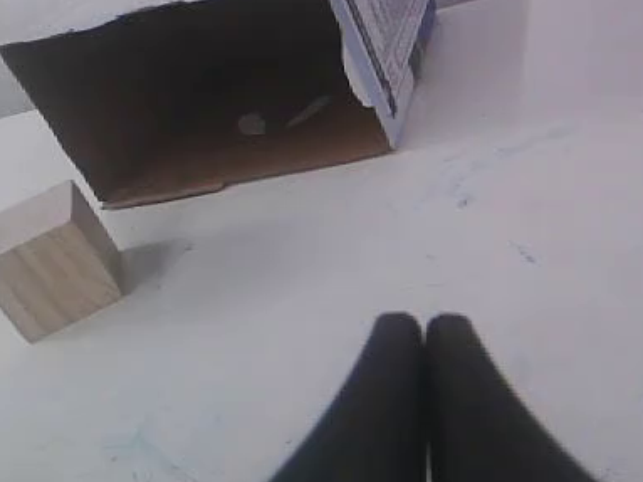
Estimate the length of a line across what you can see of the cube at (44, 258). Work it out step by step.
Physical size ≈ 8.5 cm
Endpoints: (16, 203), (76, 322)
Apparent size = √((76 − 16)² + (322 − 203)²) = 133 px
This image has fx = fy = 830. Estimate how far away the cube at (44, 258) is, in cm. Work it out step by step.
Depth = focal length × physical size / apparent size = 830 × 8.5 / 133 = 53.0 cm
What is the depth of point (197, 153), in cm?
64.5
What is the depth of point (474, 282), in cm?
41.9
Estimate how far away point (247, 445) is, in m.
0.378
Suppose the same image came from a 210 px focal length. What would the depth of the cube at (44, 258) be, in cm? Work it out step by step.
Depth = focal length × physical size / apparent size = 210 × 8.5 / 133 = 13.4 cm
